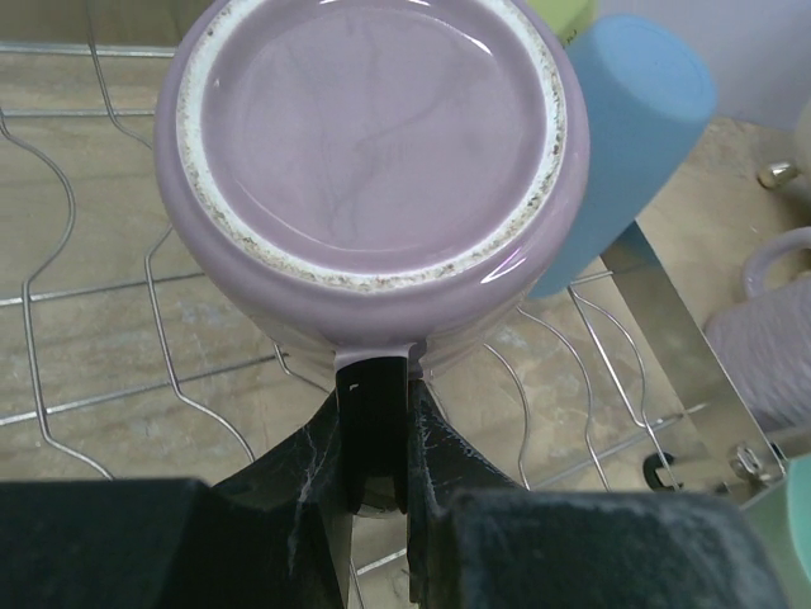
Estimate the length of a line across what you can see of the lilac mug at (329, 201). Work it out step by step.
Real size ≈ 7.4 cm
Edge pixels: (164, 201), (579, 201)
Apparent size = 579 - 164 = 415 px
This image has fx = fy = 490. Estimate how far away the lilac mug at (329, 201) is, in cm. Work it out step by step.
Depth = focal length × real size / apparent size = 490 × 7.4 / 415 = 8.7 cm
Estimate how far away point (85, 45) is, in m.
0.218
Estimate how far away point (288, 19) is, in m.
0.093
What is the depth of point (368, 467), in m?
0.100
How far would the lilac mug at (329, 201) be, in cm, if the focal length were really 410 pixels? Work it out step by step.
Depth = focal length × real size / apparent size = 410 × 7.4 / 415 = 7.3 cm
